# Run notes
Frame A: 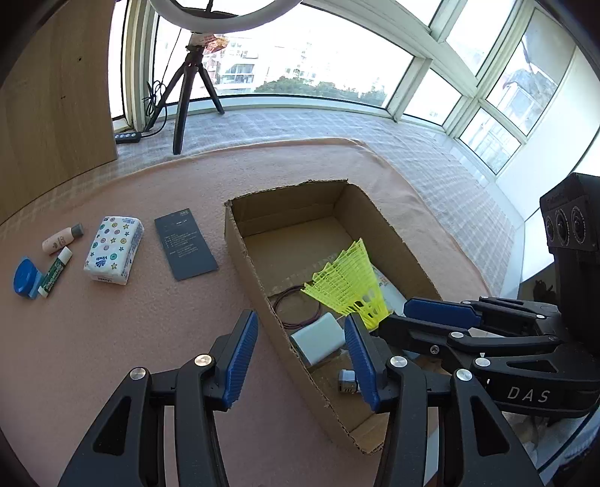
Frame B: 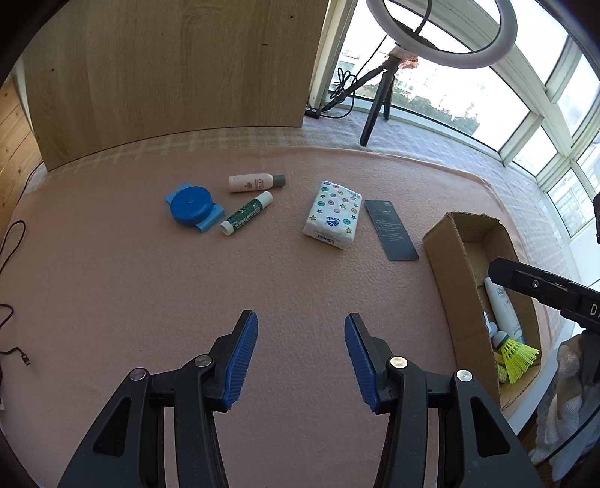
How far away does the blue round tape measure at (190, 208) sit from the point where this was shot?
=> 22.9 centimeters
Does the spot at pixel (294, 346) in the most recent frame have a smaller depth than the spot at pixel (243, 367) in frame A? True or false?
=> False
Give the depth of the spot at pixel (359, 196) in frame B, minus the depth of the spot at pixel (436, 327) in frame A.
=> 17.3 centimeters
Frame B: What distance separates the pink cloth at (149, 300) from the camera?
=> 19.4 centimeters
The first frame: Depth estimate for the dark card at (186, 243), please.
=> 24.4 centimeters
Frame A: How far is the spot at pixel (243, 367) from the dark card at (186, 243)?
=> 20.0 centimeters
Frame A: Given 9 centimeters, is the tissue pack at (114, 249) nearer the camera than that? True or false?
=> False
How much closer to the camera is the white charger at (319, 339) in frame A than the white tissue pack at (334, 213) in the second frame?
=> 5.0 centimeters
